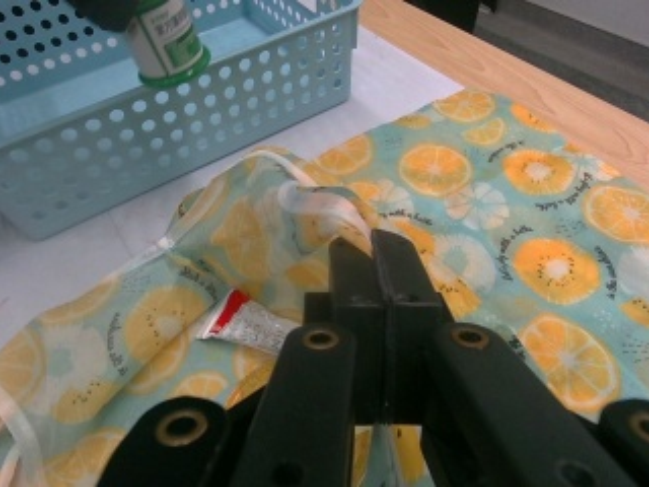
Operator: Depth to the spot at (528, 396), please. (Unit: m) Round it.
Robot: 0.06 metres.
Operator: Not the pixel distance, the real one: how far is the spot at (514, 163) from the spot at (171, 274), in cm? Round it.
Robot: 24 centimetres or so.
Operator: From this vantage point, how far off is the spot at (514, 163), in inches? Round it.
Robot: Depth: 12 inches.
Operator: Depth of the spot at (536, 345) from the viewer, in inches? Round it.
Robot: The camera is 9 inches from the spot at (536, 345).
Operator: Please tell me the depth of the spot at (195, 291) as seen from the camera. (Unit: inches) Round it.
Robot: I'd say 10 inches.
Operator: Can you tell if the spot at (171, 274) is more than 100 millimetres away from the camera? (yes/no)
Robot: Yes.
